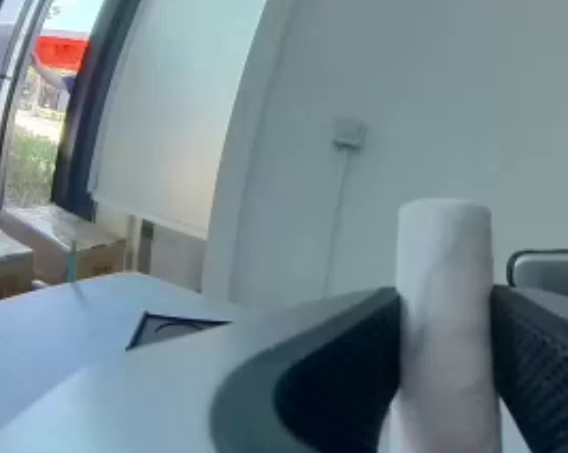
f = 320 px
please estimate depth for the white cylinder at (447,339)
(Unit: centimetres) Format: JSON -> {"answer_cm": 9.1}
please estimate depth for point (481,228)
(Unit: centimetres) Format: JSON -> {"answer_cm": 9.0}
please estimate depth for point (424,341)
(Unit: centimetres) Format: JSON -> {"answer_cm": 9.6}
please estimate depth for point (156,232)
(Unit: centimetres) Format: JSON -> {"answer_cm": 192.3}
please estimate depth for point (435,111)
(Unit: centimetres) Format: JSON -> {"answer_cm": 80.7}
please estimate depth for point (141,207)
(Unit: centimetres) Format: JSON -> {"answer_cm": 161.1}
